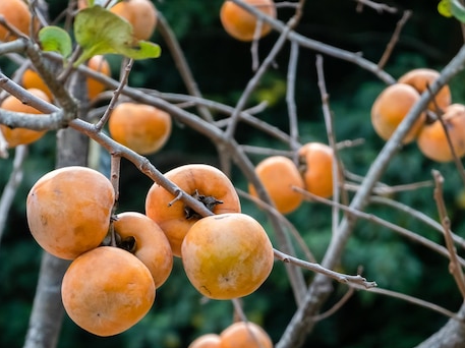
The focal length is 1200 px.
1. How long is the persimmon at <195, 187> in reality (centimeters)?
7.1 cm
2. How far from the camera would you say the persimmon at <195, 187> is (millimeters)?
993 mm
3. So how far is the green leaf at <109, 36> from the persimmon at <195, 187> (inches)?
8.2 in
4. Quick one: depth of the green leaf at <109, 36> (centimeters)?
81.8 cm
